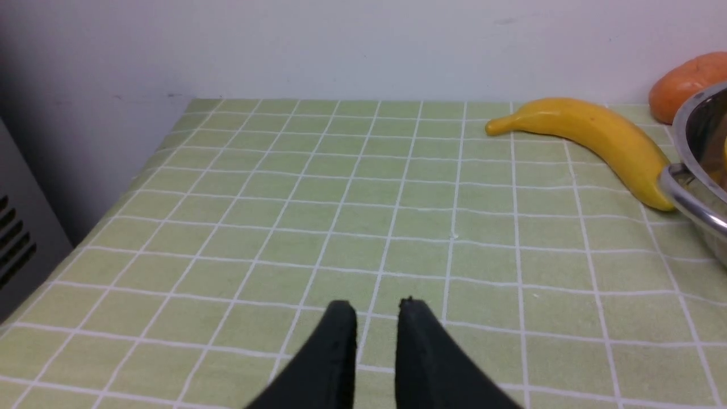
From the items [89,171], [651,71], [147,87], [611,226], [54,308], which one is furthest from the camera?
[89,171]

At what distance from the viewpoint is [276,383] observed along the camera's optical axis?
81 mm

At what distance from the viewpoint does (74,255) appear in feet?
1.26

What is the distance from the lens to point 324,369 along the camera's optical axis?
85 mm

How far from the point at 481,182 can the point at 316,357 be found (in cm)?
36.6

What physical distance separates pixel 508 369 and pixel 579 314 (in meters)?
0.06

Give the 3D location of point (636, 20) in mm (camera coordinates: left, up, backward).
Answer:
(-254, 179, -483)

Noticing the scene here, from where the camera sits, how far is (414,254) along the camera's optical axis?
367 mm

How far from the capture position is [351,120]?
0.54 meters

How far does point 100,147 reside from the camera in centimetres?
68.5

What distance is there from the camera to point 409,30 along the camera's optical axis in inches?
20.59

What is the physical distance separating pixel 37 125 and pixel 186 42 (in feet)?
0.89

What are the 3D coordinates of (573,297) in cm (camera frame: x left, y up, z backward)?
(-13.2, -5.5, -32.7)

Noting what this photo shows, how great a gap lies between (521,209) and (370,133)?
18.2cm

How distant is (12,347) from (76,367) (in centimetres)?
5.0

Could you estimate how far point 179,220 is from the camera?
0.41m

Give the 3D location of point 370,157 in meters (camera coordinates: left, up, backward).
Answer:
(-0.005, 0.051, -0.480)

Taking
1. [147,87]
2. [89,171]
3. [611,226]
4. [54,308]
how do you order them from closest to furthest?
[54,308] → [611,226] → [147,87] → [89,171]

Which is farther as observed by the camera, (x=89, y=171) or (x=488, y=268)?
(x=89, y=171)

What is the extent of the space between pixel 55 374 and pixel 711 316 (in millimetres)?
388

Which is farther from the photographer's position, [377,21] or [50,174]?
[50,174]

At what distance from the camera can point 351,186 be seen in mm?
441

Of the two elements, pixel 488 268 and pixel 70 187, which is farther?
pixel 70 187
